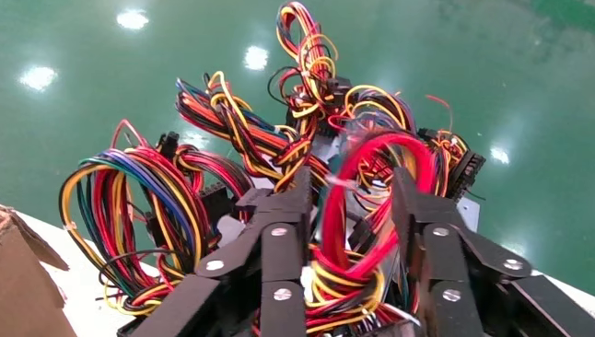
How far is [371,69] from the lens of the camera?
2254mm

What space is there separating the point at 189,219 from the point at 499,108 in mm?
2312

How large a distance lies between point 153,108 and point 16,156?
51.1cm

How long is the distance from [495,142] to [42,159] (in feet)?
6.474

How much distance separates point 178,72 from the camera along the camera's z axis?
1.937m

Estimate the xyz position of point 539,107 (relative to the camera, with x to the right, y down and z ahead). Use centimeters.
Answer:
(141.2, -35.8, 224.3)

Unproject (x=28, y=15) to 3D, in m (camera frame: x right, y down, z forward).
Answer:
(-1.300, -0.742, 2.040)

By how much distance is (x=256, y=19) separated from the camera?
240.9cm

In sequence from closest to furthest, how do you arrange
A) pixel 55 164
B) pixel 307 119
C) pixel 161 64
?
1. pixel 307 119
2. pixel 55 164
3. pixel 161 64

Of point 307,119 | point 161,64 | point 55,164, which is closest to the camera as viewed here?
point 307,119

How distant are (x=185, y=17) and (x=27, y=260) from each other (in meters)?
2.164

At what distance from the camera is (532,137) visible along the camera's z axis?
6.700 ft

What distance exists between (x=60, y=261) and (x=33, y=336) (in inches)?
2.90

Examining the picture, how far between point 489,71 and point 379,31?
0.732 m

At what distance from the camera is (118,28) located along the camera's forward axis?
208.9cm

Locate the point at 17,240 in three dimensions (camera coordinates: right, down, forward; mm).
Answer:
(-213, 56, 320)

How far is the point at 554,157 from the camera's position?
1.958 m

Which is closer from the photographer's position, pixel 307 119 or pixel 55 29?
pixel 307 119

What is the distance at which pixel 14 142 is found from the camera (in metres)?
1.517

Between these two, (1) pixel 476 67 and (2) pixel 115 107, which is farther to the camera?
(1) pixel 476 67

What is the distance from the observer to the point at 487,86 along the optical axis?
231.7 cm

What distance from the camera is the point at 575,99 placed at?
235.1cm

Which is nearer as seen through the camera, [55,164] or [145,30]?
[55,164]
